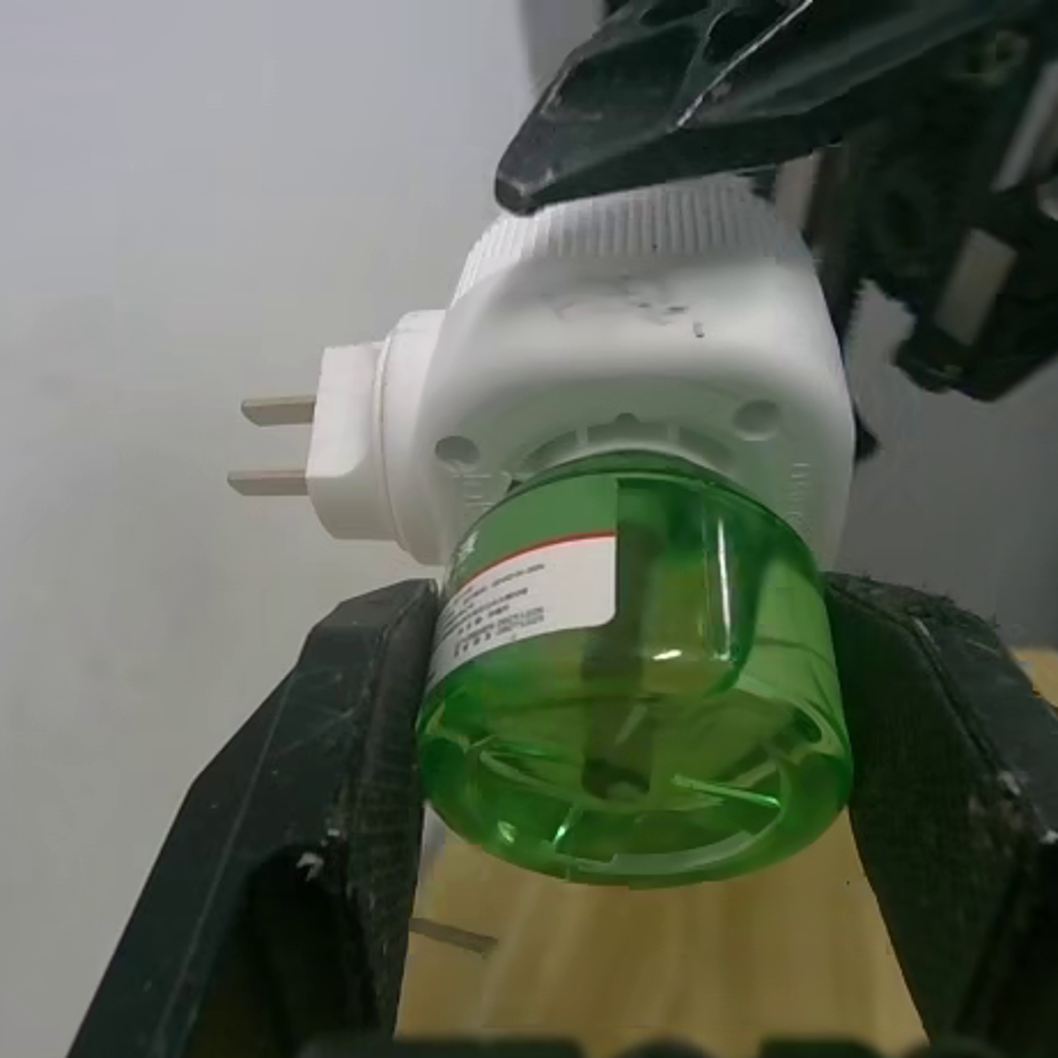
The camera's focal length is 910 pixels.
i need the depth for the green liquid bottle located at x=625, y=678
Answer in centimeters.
7.3 centimeters.
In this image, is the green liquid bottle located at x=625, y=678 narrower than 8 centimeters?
Yes.
